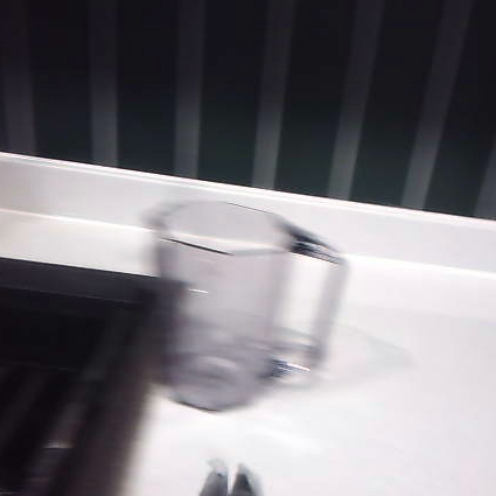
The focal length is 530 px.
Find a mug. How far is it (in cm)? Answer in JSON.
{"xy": [238, 304], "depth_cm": 27.7}
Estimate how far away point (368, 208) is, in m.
0.534
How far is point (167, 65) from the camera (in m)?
0.482
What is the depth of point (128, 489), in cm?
24.3
